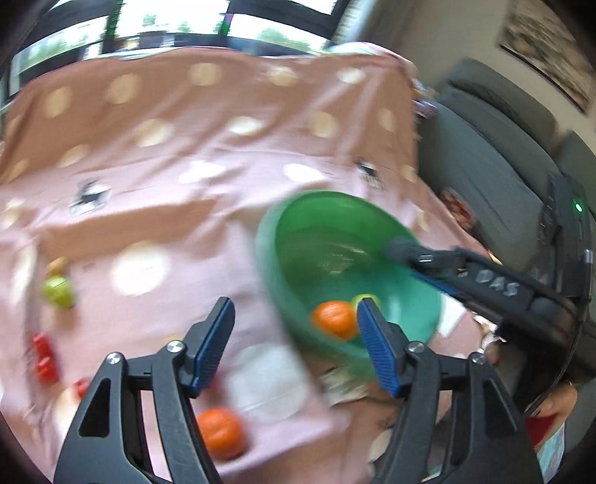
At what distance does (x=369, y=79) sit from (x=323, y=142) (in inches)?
9.99

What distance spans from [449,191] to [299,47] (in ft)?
4.020

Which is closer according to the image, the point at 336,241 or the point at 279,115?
the point at 336,241

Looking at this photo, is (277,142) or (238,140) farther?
(277,142)

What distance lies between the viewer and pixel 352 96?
1.667 feet

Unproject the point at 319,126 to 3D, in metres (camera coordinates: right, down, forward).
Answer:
(0.051, -0.292, 0.514)

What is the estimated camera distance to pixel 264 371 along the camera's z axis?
6.70 inches

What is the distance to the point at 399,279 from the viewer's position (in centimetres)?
28.5

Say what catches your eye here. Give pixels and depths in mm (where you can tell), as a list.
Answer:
- green fruit (59, 292)
- orange fruit (222, 434)
- pink dotted cloth (186, 178): 315 mm

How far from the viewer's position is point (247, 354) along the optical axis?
0.587ft

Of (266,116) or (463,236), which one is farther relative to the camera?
(463,236)

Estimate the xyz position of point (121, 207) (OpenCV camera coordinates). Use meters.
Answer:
(-0.218, -0.044, 0.217)

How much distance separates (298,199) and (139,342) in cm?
22.7

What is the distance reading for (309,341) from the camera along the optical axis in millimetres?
164

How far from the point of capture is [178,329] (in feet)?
0.611

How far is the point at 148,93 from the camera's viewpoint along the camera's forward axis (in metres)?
0.337

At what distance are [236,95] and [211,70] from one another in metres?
0.096

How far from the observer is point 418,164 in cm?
63.5
